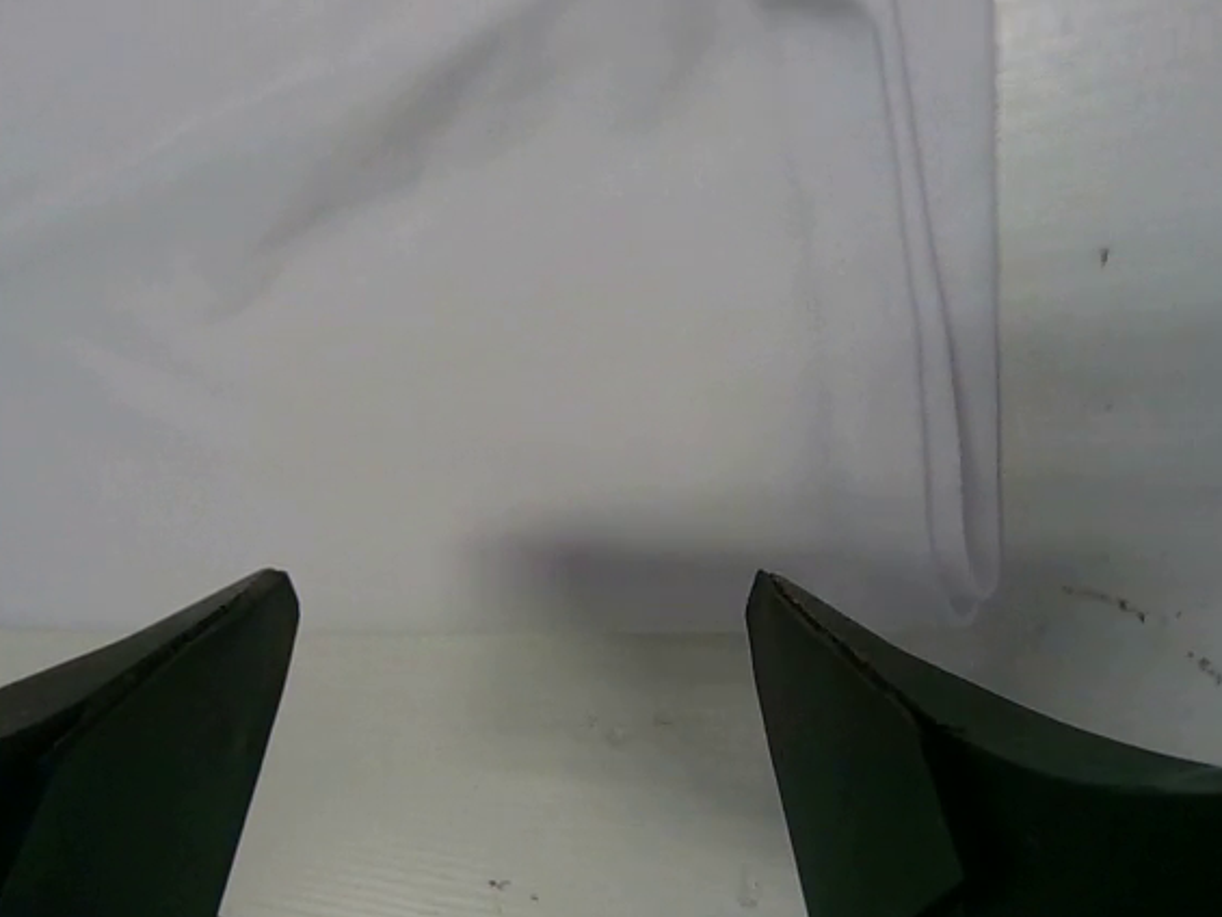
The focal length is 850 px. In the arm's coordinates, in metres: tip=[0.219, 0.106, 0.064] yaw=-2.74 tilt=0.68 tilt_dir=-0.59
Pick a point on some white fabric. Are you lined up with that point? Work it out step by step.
White fabric: at (481, 297)
Spot straight below the gripper: (622, 501)
Gap right in the image ≈ -0.035 m
Gap up in the image ≈ 0.044 m
Image right, in the arm's axes = (cos(yaw), sin(yaw)) = (cos(-2.74), sin(-2.74)) = (-0.920, -0.391)
Image up, in the arm's axes = (-sin(yaw), cos(yaw)) = (0.391, -0.920)
Move = gap right × image right + gap up × image up = -0.035 × (-0.920, -0.391) + 0.044 × (0.391, -0.920) = (0.049, -0.027) m
Target = tip + move = (0.219, 0.106) + (0.049, -0.027) = (0.268, 0.079) m
Distance to move = √(0.049² + (-0.027)²) = 0.056 m
Lined up (within 0.02 m)? 0.056 ≥ 0.02, so no
